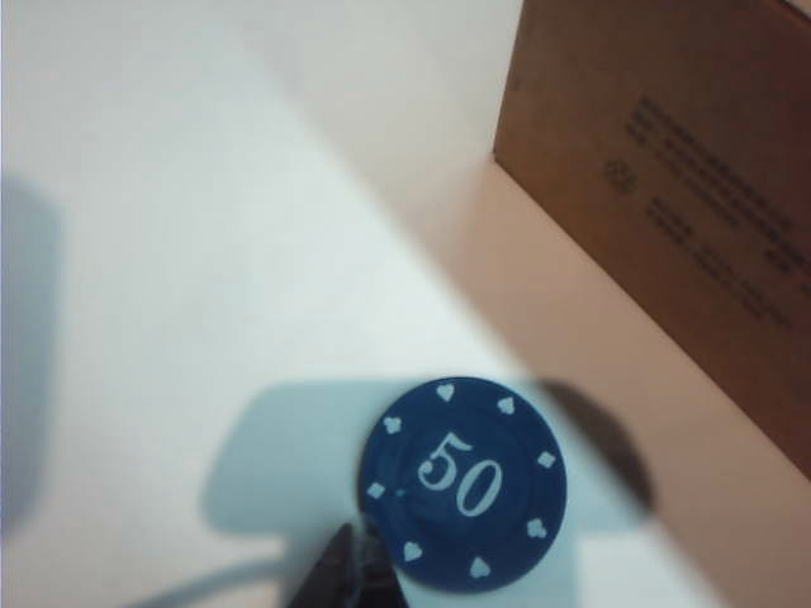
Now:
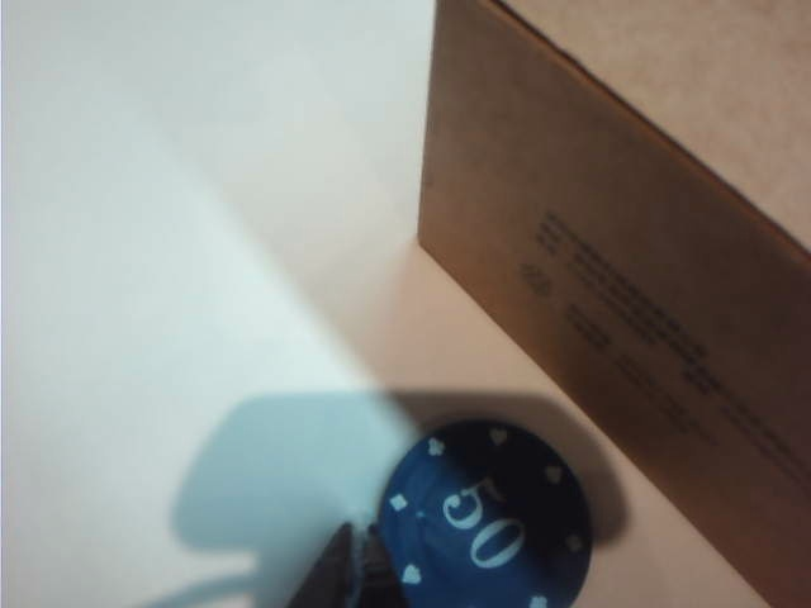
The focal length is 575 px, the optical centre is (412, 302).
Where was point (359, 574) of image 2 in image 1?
on the gripper
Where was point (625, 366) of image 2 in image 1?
[703, 257]
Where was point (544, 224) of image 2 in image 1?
[636, 113]
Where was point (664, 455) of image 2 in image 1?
[733, 350]
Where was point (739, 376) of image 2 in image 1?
out of view
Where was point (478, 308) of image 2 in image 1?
[550, 220]
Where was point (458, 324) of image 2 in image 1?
[530, 234]
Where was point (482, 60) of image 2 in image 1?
out of view
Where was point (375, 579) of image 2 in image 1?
on the gripper
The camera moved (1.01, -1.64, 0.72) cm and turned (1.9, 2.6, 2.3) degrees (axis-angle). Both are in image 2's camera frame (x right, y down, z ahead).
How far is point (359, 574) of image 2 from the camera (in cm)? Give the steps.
Match in image 1: it moves with the camera, so can't triangulate
Depth by eye ≈ 9.6 cm
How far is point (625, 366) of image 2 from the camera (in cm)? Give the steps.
Match in image 1: (703, 257)
Lens distortion: small
Without the rotation = (703, 257) rotated by (-1.9, -2.6, -2.3) degrees = (669, 266)
Disparity in y = 266 - 366 = -100 px
Pixels from centre = 266 - 302 = -36 px
Depth = (focal length * move down - pixels from centre * move ahead) / disparity = (575 * (-1.64) - (-36) * 0.72) / (-100) = (-943 - (-25.92)) / (-100) = -917.08 / (-100) = 9.2 cm
